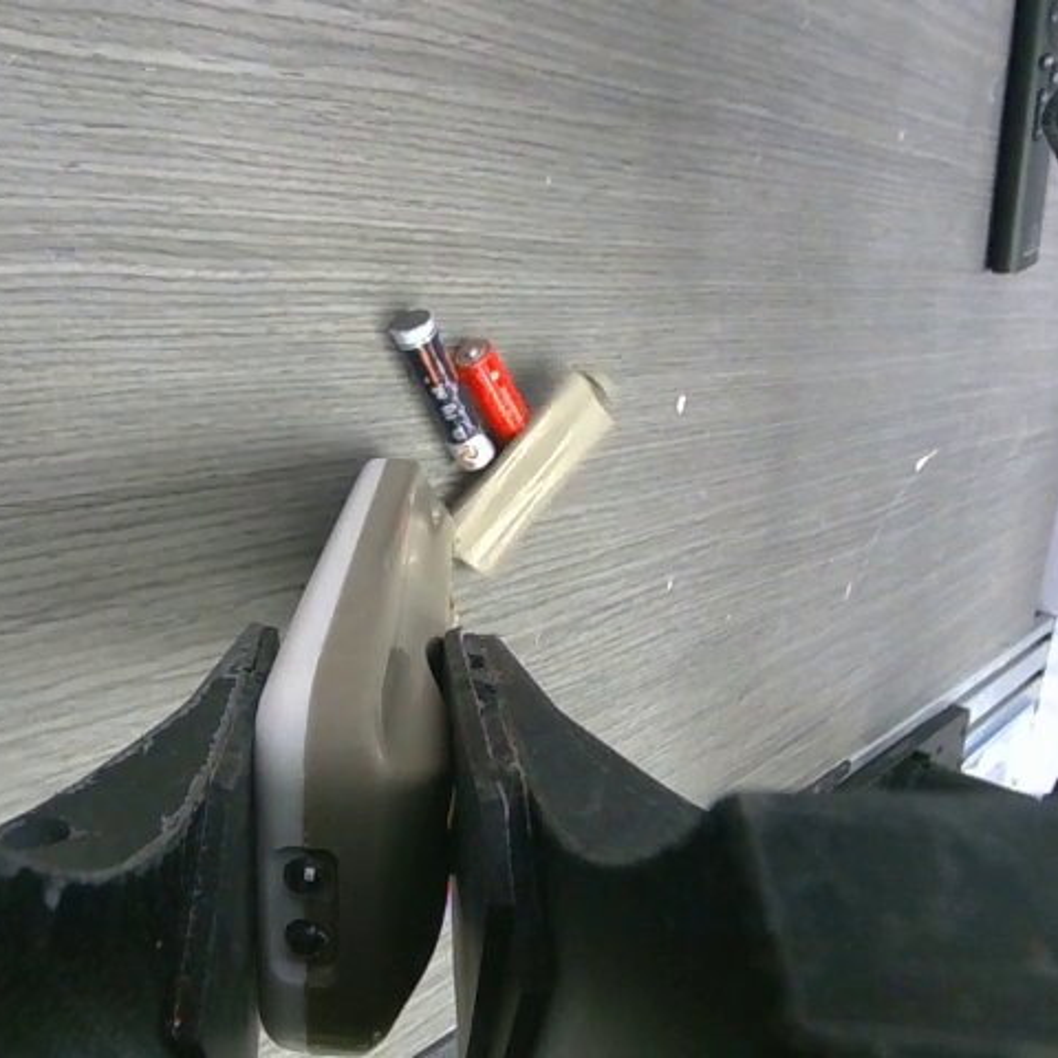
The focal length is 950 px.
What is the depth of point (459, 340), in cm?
23.4
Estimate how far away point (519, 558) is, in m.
0.27
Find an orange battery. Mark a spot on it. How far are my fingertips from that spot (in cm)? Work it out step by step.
Where the fingertips would meet: at (372, 648), depth ≈ 14.9 cm
Orange battery: at (479, 362), depth ≈ 22.8 cm
Forward = object depth − fingertip depth = 22.8 − 14.9 = 7.9 cm
Right of the fingertips ≈ 2.4 cm
Down from the fingertips ≈ -5.9 cm
Distance = √(forward² + right² + down²) = √(7.9² + 2.4² + (-5.9)²) = 10.1 cm
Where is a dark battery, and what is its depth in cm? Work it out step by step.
Location: (415, 325)
Opposite edges: (403, 311), (486, 466)
Apparent span = √((486 − 403)² + (466 − 311)²) = 176 px
Physical span ≈ 4.3 cm
Distance from the camera = focal length × physical span / apparent span = 950 × 4.3 / 176 = 23.2 cm
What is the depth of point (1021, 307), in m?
0.52
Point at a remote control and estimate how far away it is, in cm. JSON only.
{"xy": [1037, 45], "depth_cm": 42.8}
